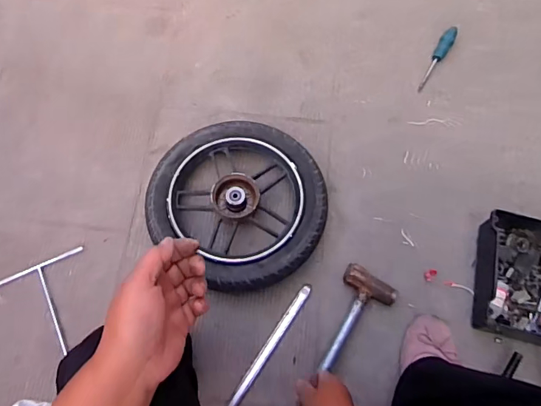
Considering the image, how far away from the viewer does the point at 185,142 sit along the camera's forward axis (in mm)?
930

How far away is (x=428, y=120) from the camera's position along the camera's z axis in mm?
1023

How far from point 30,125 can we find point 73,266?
1.110ft

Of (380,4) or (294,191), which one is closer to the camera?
(294,191)

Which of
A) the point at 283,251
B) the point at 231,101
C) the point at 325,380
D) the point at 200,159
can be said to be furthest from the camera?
the point at 231,101

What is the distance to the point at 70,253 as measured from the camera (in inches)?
35.89

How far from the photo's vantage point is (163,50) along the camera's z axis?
1082 millimetres

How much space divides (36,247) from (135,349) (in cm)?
65.6

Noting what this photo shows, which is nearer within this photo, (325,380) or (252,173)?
(325,380)

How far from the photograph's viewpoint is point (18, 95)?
100.2cm

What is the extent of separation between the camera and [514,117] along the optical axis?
1.019 m

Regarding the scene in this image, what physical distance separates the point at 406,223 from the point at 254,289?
0.333m

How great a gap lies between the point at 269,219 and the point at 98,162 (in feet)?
1.270

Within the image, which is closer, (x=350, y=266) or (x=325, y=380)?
(x=325, y=380)

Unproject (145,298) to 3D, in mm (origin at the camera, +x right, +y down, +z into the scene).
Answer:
(-99, 76, 365)

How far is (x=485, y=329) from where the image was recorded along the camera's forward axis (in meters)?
0.867

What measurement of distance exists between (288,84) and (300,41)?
0.396 ft

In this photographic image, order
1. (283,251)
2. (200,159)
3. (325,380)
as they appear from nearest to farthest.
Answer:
(325,380)
(283,251)
(200,159)

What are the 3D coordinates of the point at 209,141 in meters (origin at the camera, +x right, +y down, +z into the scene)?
(-0.125, -0.127, 0.938)

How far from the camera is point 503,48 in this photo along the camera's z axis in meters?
1.081

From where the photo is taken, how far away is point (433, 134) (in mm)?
1010

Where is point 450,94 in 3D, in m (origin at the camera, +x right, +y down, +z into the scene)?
(0.397, -0.241, 1.044)

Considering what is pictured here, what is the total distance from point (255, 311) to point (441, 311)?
1.126 ft
